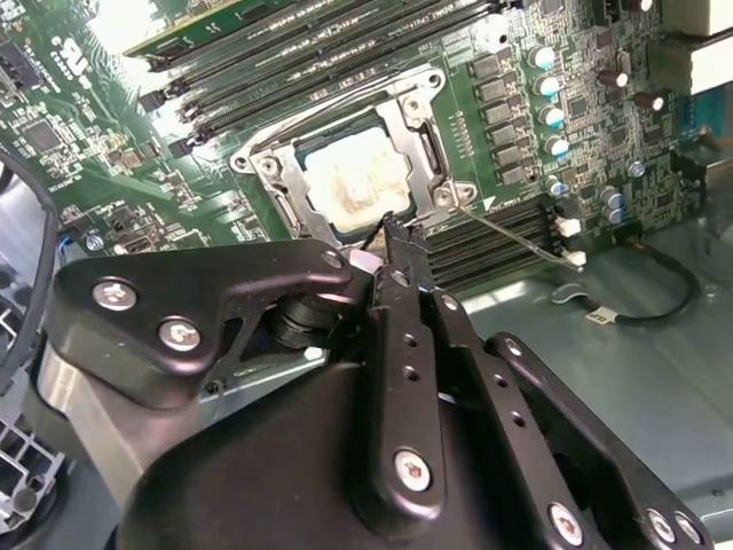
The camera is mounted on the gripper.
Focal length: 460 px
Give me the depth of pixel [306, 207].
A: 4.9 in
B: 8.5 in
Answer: B: 8.5 in
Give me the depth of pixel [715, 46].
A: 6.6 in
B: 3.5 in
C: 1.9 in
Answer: A: 6.6 in
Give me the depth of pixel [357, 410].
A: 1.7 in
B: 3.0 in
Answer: B: 3.0 in
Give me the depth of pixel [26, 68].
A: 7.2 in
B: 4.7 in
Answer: A: 7.2 in
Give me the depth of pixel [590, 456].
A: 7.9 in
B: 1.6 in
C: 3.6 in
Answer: C: 3.6 in
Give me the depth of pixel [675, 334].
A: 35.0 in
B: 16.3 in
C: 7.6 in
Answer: C: 7.6 in
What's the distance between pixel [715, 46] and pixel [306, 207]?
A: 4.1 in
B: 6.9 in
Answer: B: 6.9 in
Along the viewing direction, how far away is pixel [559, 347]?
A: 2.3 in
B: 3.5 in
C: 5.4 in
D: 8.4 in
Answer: D: 8.4 in
